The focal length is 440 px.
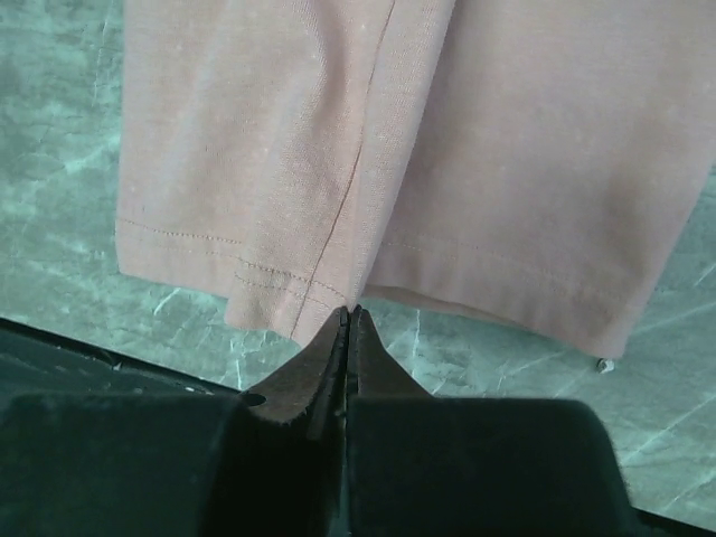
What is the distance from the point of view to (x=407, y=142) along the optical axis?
0.493 feet

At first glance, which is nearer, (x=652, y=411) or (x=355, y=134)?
(x=355, y=134)

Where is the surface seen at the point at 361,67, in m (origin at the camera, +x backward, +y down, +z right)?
(-0.158, -0.072, -0.002)

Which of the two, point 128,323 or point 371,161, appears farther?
point 128,323

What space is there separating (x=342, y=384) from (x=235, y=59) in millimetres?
136

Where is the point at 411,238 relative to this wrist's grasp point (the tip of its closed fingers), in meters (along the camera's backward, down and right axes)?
(-0.032, -0.030, 0.023)

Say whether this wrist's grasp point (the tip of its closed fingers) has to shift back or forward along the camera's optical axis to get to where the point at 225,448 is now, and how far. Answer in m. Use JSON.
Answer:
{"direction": "back", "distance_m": 0.116}

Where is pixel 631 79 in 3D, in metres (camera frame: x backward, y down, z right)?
(-0.154, -0.066, 0.094)

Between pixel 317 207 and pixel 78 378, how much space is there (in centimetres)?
17.3

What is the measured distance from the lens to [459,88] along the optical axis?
0.161 m

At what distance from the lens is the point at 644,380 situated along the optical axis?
199 mm

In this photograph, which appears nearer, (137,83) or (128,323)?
(137,83)

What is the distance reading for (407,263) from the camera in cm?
18.3

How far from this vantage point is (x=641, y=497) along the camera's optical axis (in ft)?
0.726

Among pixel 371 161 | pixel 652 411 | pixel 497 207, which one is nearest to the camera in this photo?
pixel 371 161

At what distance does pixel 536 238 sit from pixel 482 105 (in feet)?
0.187

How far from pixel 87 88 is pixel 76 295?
10.1cm

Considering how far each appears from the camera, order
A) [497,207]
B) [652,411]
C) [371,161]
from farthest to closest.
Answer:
[652,411] → [497,207] → [371,161]

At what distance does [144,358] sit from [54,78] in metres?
0.136

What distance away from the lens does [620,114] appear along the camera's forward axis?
15.8 cm

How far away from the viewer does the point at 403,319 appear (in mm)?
203

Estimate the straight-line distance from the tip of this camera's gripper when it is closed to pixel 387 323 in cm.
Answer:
5.8

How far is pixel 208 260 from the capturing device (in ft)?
0.639

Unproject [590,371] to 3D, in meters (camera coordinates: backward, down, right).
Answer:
(-0.201, 0.049, 0.103)

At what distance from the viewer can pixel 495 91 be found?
0.526 ft

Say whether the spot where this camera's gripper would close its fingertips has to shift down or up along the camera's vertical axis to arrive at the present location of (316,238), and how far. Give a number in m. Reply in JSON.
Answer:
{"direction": "up", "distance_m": 0.029}

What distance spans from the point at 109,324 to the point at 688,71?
27.3 centimetres
